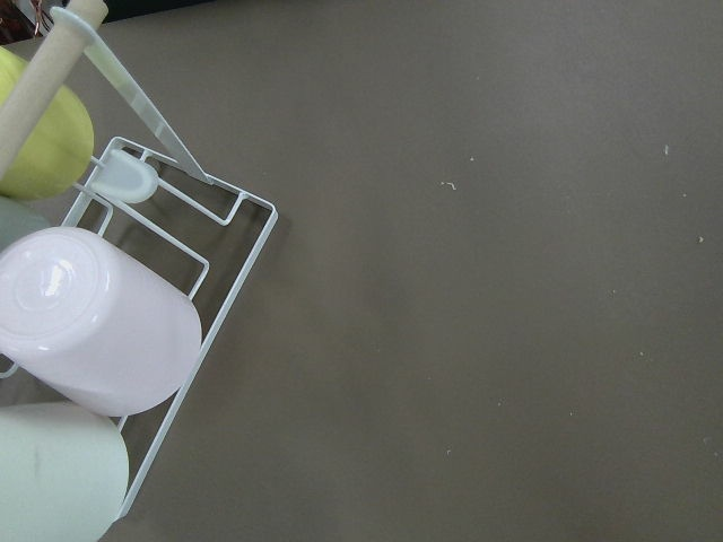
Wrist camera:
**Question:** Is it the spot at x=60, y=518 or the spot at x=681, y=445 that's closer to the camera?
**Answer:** The spot at x=60, y=518

